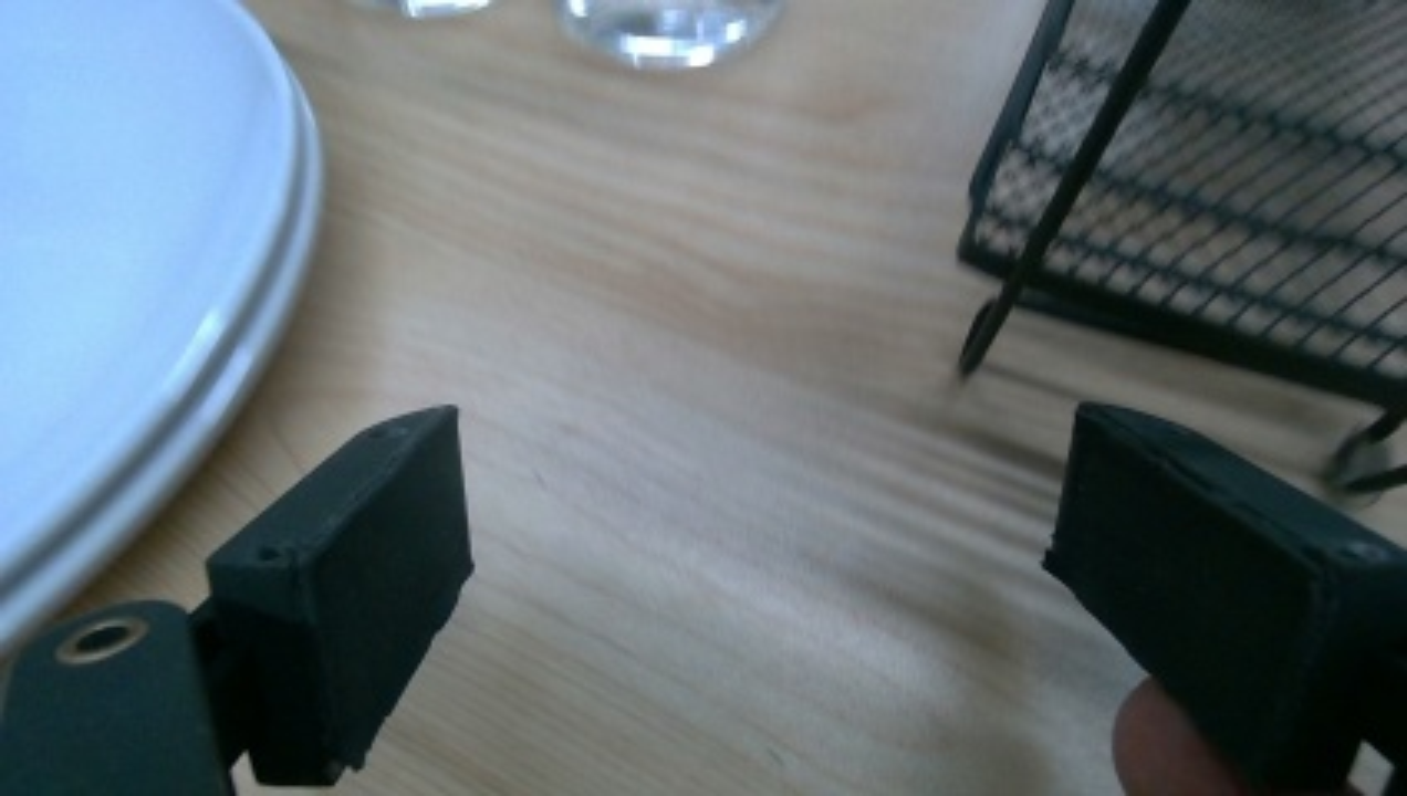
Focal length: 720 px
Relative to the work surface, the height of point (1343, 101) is 0.0 cm.
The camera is 11.2 cm above the work surface.
